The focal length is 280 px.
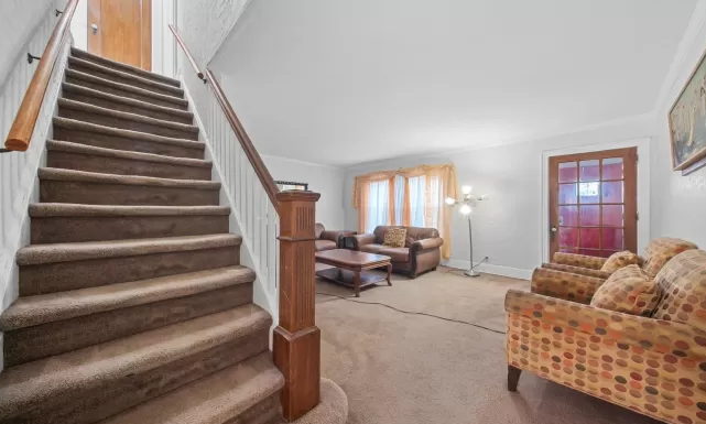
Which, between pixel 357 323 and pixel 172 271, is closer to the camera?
pixel 172 271

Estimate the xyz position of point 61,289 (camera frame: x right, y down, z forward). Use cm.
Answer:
(-117, 31, 121)

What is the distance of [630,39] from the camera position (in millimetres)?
1807

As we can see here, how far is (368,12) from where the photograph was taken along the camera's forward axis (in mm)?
1745

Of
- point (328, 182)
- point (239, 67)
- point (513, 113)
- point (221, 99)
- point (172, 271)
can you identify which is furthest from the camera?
point (328, 182)

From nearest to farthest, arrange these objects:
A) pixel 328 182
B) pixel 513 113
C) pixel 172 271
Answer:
pixel 172 271
pixel 513 113
pixel 328 182

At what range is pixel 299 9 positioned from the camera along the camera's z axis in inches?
70.4

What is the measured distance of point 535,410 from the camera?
4.70ft

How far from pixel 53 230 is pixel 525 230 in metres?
4.92

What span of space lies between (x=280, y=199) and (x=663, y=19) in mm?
2552

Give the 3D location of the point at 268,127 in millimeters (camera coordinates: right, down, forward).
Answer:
(-1205, -1228, 4146)

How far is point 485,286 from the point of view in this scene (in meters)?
3.79

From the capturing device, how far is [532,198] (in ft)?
13.4

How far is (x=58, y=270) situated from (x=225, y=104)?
122 cm

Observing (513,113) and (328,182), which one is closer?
(513,113)

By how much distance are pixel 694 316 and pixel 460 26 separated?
1.91 meters

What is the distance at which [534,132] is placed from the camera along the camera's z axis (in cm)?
388

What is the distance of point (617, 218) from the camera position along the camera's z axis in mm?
3353

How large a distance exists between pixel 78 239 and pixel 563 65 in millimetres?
3360

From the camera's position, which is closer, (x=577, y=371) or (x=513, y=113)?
(x=577, y=371)

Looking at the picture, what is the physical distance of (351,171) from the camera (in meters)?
7.07

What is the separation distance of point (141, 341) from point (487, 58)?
2722mm

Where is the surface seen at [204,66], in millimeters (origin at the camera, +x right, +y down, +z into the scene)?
(-1364, -1349, 2692)
